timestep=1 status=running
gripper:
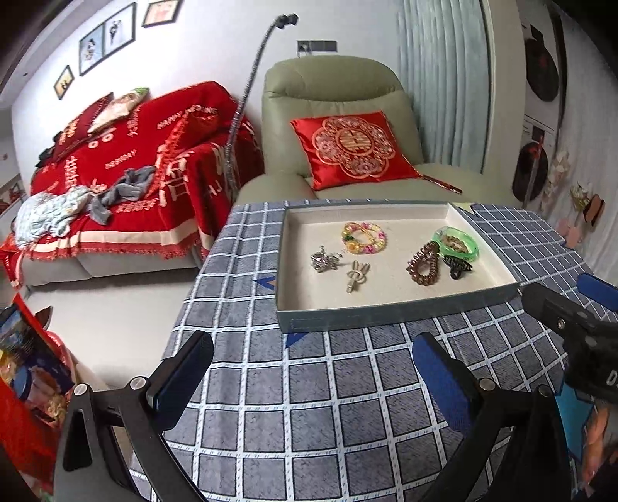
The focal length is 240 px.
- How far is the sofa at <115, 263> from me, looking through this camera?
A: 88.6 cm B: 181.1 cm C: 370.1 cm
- A: 88.6 cm
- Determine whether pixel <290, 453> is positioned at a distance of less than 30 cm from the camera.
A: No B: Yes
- B: Yes
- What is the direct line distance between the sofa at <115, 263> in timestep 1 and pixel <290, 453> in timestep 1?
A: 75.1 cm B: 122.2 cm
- B: 122.2 cm
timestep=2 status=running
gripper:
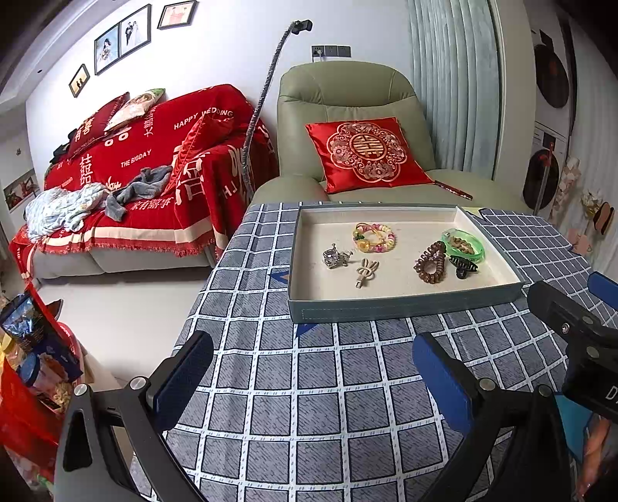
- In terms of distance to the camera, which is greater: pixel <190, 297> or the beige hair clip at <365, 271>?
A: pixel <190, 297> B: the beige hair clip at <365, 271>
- A: pixel <190, 297>
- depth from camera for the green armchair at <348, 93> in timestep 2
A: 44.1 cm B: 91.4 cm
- B: 91.4 cm
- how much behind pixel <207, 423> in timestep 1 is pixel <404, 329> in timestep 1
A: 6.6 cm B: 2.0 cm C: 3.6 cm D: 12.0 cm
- A: 6.6 cm
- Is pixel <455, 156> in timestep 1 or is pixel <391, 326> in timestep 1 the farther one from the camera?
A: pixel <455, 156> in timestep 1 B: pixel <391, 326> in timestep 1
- A: pixel <455, 156> in timestep 1
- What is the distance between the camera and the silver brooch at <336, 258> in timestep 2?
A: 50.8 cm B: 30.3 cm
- B: 30.3 cm
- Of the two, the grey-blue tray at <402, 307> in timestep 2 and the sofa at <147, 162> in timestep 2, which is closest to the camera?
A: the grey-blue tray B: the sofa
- A: the grey-blue tray
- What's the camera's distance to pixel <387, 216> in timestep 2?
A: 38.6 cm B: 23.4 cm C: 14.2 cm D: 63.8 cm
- A: 38.6 cm
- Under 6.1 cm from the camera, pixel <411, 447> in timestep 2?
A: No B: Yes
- A: No
